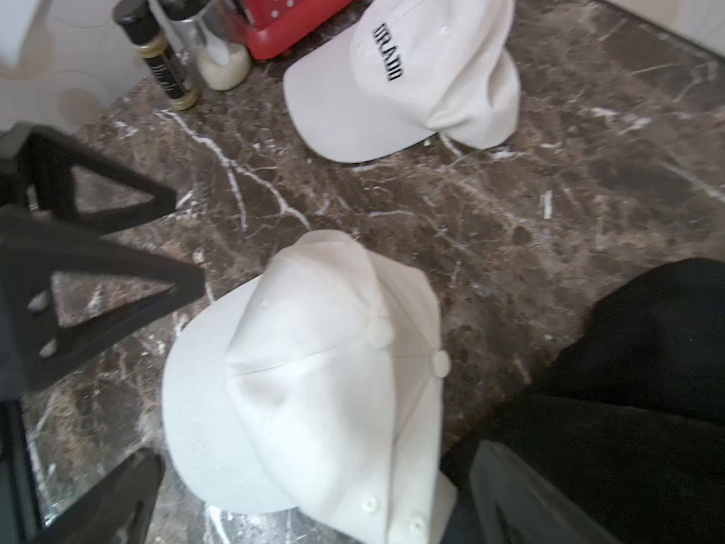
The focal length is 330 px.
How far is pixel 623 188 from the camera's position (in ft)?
0.988

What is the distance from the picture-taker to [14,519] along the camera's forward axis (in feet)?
0.837

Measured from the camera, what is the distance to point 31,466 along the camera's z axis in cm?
27.0

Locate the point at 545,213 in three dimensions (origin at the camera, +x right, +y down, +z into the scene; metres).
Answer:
(0.151, -0.046, 0.301)

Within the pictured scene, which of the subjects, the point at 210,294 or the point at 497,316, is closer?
the point at 497,316

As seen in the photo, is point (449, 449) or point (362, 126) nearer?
point (449, 449)

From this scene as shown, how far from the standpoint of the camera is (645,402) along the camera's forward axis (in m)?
0.174

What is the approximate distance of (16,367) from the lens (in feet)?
0.338

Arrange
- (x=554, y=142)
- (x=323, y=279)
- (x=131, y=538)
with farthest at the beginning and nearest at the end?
(x=554, y=142)
(x=323, y=279)
(x=131, y=538)

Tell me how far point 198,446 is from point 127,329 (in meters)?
0.177

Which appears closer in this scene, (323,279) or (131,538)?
(131,538)

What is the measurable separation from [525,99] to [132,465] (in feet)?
1.297

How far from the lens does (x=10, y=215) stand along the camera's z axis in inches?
3.72

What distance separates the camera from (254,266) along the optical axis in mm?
314

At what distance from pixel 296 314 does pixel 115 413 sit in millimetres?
244

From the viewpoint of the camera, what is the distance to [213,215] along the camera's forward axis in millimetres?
339

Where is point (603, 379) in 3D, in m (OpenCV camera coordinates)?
(0.129, 0.055, 0.197)

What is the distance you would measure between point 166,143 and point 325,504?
16.18 inches

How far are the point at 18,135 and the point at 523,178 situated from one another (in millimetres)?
358

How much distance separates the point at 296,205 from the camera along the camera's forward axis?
0.331 m

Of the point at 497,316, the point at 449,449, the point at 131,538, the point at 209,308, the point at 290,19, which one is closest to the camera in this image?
the point at 131,538

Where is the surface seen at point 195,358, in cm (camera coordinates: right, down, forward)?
(-15.6, 7.5, 28.6)

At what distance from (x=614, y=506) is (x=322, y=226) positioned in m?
0.259
